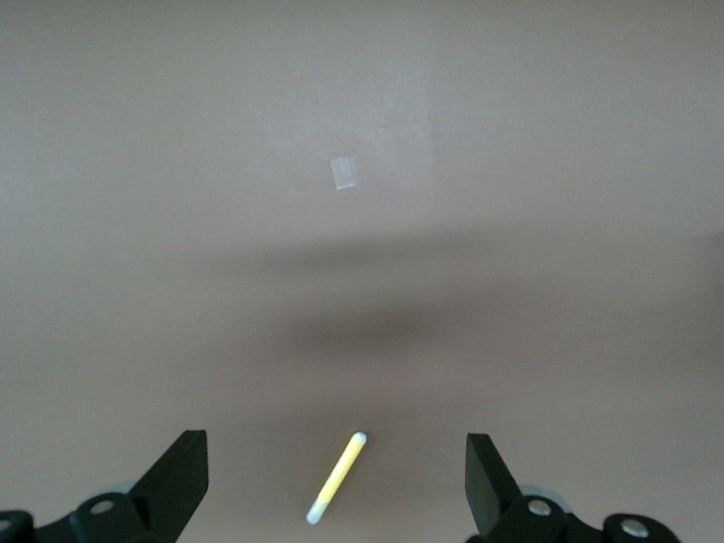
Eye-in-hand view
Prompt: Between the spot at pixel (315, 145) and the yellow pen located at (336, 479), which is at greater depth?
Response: That would be the yellow pen located at (336, 479).

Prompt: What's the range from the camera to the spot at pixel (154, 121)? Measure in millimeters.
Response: That's 438 millimeters.

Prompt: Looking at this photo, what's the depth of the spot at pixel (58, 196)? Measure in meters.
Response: It's about 0.457 meters away.

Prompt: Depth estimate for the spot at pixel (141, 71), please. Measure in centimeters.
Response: Depth: 42.8 centimeters.

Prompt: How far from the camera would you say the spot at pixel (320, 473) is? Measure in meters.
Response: Looks like 0.528 meters.

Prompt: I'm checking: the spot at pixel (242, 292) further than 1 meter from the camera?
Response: no

